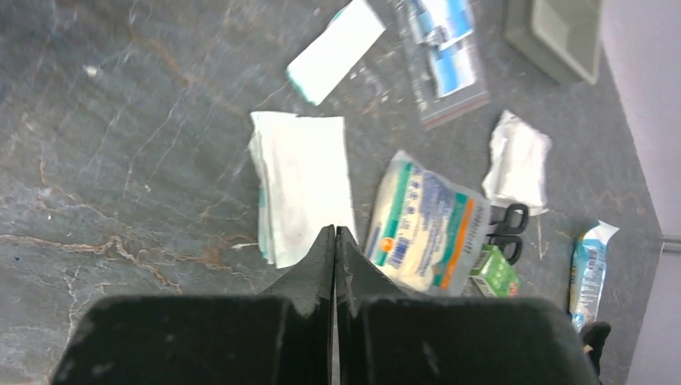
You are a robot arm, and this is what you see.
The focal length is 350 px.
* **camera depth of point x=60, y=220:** 15.2 centimetres
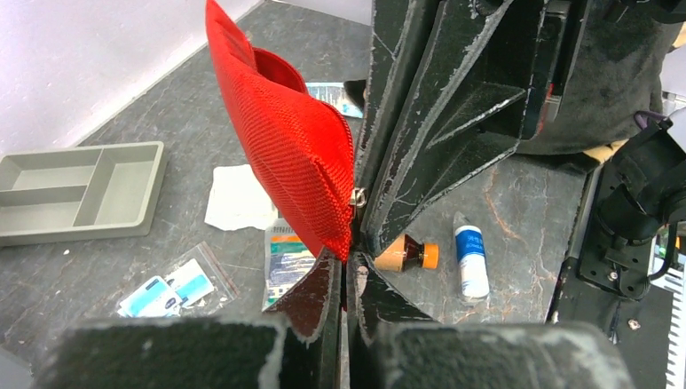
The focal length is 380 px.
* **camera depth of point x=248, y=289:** 45.3 centimetres
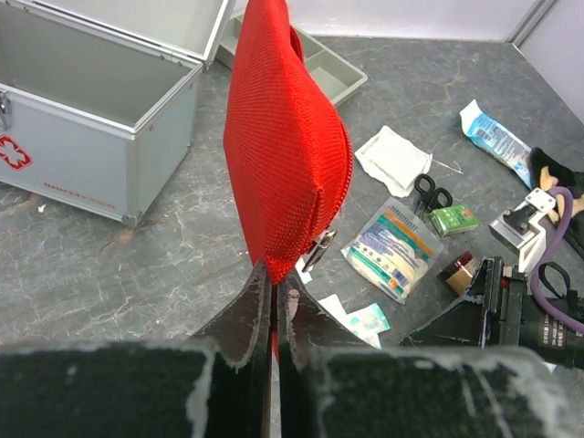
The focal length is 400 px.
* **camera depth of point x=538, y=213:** 36.7 centimetres
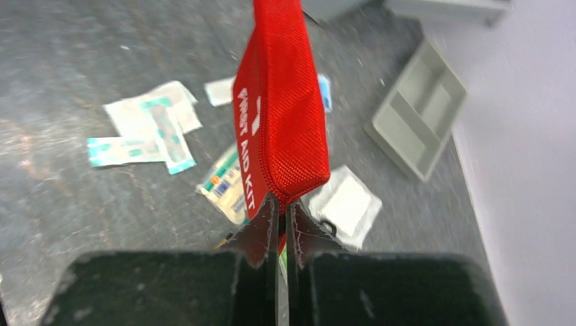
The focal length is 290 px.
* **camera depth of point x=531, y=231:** 53.5 centimetres
